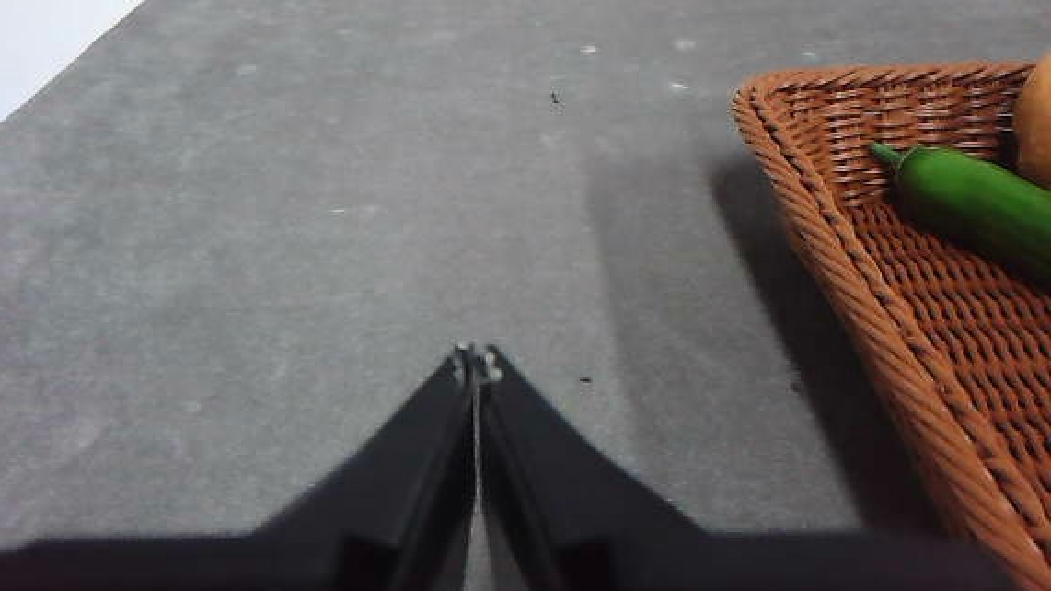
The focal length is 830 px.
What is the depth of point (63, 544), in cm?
5.7
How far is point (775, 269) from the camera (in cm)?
35.0
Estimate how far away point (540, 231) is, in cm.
38.4
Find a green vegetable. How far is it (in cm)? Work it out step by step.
Position in the image: (959, 196)
Endpoints: (950, 236), (987, 162)
Size in the image = √((987 − 950)² + (236 − 162)²) = 83 px
Actual size ≈ 3.2 cm
Depth = focal length × actual size ÷ size in the image = 830 × 3.2 ÷ 83 = 32.0 cm
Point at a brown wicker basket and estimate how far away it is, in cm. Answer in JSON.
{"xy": [950, 332], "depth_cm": 29.7}
